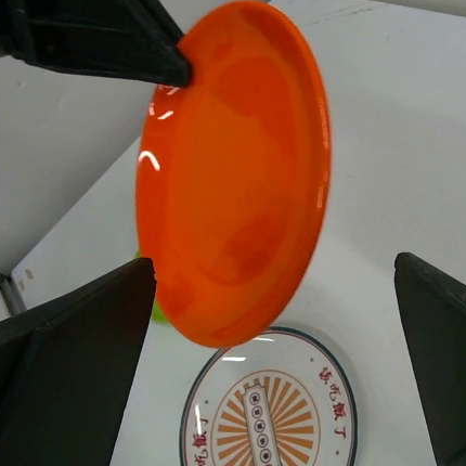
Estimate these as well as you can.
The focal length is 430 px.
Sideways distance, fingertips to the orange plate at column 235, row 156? Left: 0.7 inches.
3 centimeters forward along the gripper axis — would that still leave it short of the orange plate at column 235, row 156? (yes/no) Yes.
